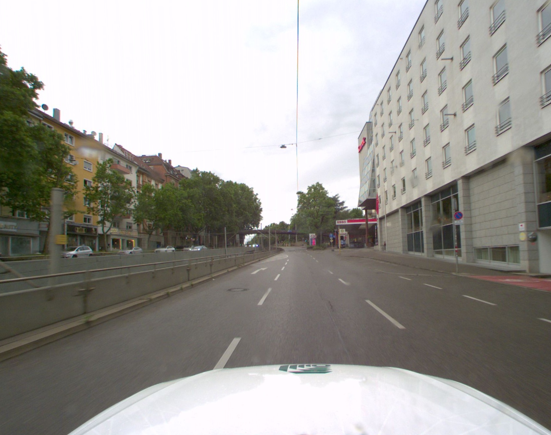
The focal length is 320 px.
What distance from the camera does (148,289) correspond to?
994 cm

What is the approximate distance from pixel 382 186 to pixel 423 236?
13329 mm

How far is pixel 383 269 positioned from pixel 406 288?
874 cm

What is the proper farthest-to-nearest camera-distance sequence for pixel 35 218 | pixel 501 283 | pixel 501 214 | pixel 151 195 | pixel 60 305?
pixel 151 195 → pixel 35 218 → pixel 501 214 → pixel 501 283 → pixel 60 305

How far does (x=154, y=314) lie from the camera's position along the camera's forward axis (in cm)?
735

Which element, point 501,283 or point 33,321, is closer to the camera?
point 33,321

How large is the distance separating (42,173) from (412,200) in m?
39.9

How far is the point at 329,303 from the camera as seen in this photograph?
8145mm

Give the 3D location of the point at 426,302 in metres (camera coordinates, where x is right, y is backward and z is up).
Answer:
(3.99, -7.86, -2.22)

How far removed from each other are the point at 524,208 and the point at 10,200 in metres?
42.4

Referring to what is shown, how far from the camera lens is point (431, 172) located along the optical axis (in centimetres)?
2621

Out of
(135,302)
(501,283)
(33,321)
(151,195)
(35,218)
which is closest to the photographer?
(33,321)

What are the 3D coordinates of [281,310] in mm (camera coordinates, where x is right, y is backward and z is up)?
(178, -7532, -2260)

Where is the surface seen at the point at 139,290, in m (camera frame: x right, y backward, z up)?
(-3.91, -9.33, -2.12)

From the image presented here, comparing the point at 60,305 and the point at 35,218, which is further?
the point at 35,218

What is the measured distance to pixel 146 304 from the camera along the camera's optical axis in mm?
8458

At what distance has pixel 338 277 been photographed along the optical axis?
1518cm

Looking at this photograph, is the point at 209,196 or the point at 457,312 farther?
the point at 209,196

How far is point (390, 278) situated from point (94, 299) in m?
11.6

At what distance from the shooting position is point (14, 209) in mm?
34032

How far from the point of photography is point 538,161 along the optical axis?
14.8m

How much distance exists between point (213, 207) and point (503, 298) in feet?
239

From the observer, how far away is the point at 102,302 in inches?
301
